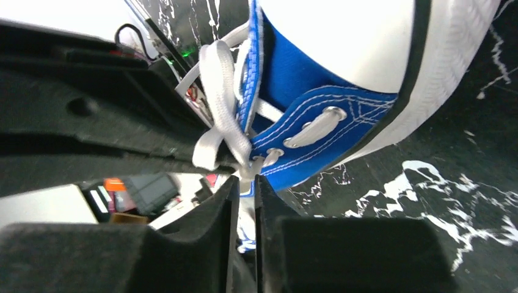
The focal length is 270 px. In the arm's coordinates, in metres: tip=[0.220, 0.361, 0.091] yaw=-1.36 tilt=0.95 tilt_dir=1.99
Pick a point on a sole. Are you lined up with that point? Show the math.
Sole: pixel (459, 18)
Spot straight below the gripper: (268, 165)
Offset right in the picture ≈ 0.035 m
Offset up in the picture ≈ 0.100 m
Picture right, in the arm's axes = (cos(yaw), sin(yaw)) = (cos(-1.36), sin(-1.36)) = (0.209, -0.978)
Picture up, in the arm's axes = (-sin(yaw), cos(yaw)) = (0.978, 0.209)
Move = offset right × picture right + offset up × picture up = 0.035 × (0.209, -0.978) + 0.100 × (0.978, 0.209) = (0.105, -0.013) m
Target = tip + move = (0.220, 0.361) + (0.105, -0.013) = (0.325, 0.348) m
Distance to move = √(0.105² + (-0.013)²) = 0.106 m
Lined up (within 0.02 m)? 0.106 ≥ 0.02, so no
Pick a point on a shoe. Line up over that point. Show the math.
Shoe: pixel (347, 70)
Spot straight below the gripper: (268, 165)
Offset right in the picture ≈ 0.017 m
Offset up in the picture ≈ 0.076 m
Picture right, in the arm's axes = (cos(yaw), sin(yaw)) = (cos(-1.36), sin(-1.36)) = (0.209, -0.978)
Picture up, in the arm's axes = (-sin(yaw), cos(yaw)) = (0.978, 0.209)
Move = offset right × picture right + offset up × picture up = 0.017 × (0.209, -0.978) + 0.076 × (0.978, 0.209) = (0.078, -0.001) m
Target = tip + move = (0.220, 0.361) + (0.078, -0.001) = (0.298, 0.360) m
Distance to move = √(0.078² + (-0.001)²) = 0.078 m
Already lined up (within 0.02 m)? 0.078 ≥ 0.02, so no
